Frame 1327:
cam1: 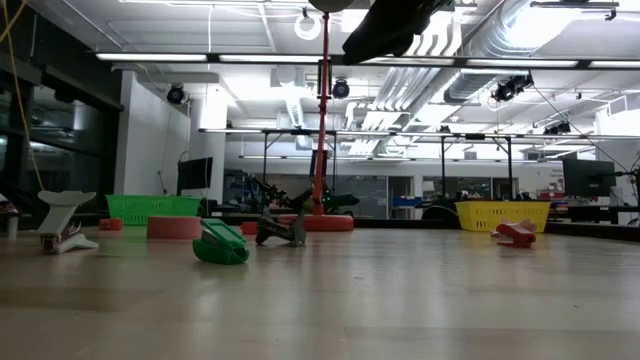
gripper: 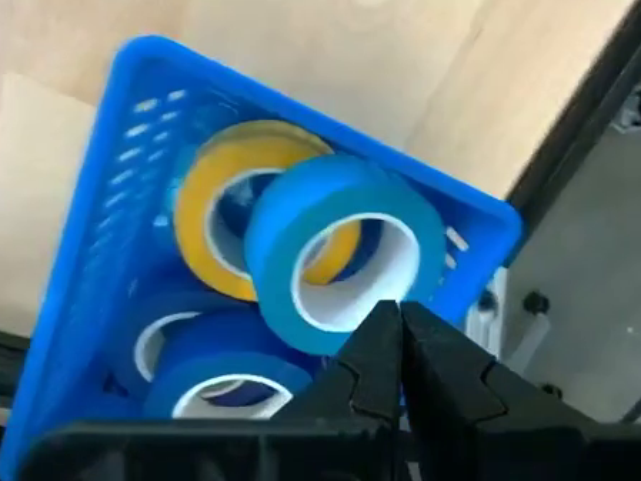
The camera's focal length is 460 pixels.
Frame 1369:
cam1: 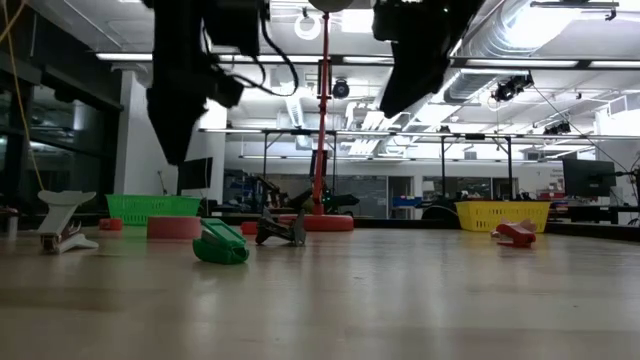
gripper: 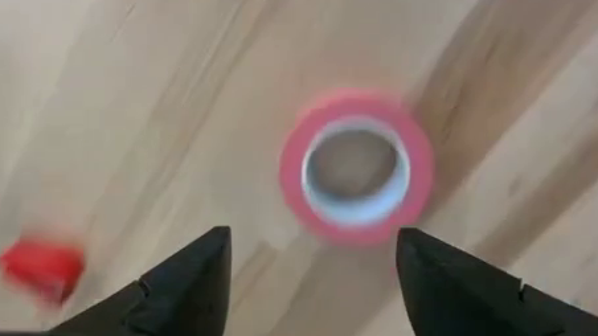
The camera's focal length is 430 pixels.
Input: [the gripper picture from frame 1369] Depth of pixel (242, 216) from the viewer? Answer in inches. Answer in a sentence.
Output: The camera is separated from pixel (242, 216) by 8.2 in.
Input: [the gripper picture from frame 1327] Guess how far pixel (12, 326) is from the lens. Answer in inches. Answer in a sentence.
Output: The depth of pixel (12, 326) is 8.1 in.
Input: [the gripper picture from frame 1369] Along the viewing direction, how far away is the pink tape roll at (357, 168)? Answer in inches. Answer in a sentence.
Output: Looking through the camera, the pink tape roll at (357, 168) is about 7.7 in away.
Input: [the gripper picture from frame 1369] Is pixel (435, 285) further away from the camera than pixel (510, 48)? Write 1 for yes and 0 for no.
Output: 0
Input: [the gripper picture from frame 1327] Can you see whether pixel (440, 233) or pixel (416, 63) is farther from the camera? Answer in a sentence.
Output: From the camera's viewpoint, the farther of pixel (440, 233) and pixel (416, 63) is pixel (416, 63).
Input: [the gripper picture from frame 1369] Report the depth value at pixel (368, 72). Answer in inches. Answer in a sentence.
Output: In camera coordinates, pixel (368, 72) has a depth of 7.3 in.
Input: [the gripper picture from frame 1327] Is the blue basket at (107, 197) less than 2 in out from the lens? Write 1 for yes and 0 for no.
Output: 0
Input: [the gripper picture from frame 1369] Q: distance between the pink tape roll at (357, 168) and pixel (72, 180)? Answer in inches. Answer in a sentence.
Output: The direct distance between the pink tape roll at (357, 168) and pixel (72, 180) works out to 5.6 in.
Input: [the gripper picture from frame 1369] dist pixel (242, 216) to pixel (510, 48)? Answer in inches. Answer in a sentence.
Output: The segment joining pixel (242, 216) and pixel (510, 48) has a length of 5.4 in.
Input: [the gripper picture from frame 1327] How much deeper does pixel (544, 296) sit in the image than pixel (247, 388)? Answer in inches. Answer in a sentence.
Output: The depth of pixel (544, 296) exceeds that of pixel (247, 388) by 40.6 in.
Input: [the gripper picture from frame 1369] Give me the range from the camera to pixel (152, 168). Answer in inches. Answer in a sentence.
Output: The distance from the camera to pixel (152, 168) is 8.0 in.
